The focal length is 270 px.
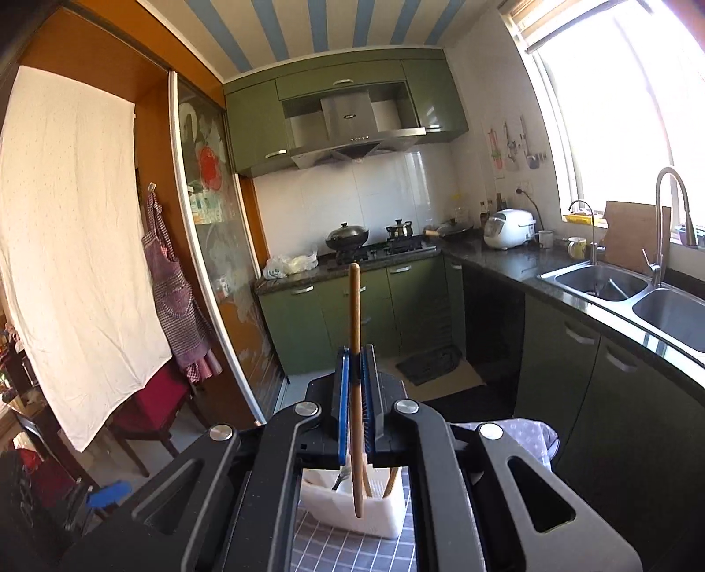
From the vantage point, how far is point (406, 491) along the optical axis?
354mm

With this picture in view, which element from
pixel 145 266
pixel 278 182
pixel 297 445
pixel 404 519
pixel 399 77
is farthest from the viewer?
pixel 278 182

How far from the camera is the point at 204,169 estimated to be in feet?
4.247

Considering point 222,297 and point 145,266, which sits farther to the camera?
point 222,297

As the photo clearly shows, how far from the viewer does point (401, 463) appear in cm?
6.7

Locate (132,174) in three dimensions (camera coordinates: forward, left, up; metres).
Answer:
(0.965, 1.126, 0.602)

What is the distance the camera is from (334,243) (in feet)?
6.177

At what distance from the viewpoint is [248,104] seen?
1.533m

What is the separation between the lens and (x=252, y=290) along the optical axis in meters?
1.775

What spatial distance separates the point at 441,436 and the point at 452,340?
6.732ft

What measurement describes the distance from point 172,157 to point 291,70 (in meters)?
1.165

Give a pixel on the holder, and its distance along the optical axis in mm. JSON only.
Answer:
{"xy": [347, 505], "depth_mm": 246}

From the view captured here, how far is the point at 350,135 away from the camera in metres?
1.697

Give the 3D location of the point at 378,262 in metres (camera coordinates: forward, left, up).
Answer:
(1.737, -0.182, 0.177)

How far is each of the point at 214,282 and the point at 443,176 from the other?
1973 mm

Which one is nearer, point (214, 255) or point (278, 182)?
point (214, 255)

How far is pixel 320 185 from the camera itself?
2.104m

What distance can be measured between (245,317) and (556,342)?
1576mm
